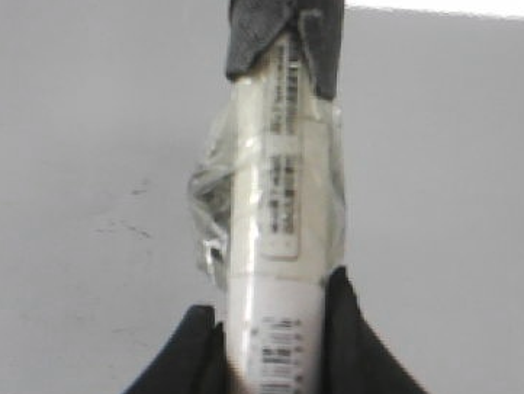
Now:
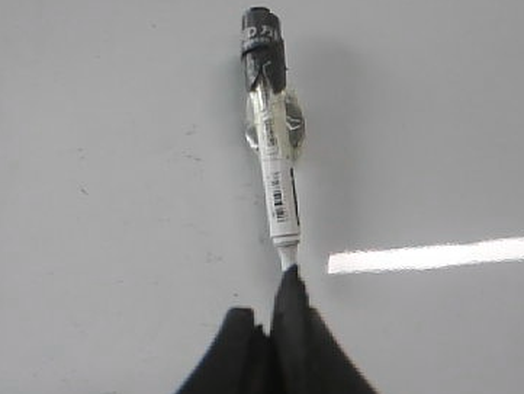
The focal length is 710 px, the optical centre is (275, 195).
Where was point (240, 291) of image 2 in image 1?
out of view
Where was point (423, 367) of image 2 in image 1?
out of view
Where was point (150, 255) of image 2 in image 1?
[50, 360]
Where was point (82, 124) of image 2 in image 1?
out of view
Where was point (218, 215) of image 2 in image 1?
[159, 315]
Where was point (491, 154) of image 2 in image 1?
out of view
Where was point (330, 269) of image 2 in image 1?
out of view
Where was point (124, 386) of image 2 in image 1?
out of view
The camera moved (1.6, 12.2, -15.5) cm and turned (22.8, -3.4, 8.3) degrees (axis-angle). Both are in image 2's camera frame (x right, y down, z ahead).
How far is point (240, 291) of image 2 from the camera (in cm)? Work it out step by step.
Same point in image 1: out of view, so can't triangulate
Depth ≈ 35.3 cm
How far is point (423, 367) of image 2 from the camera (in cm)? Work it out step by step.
Same point in image 1: out of view, so can't triangulate
Depth ≈ 34.7 cm
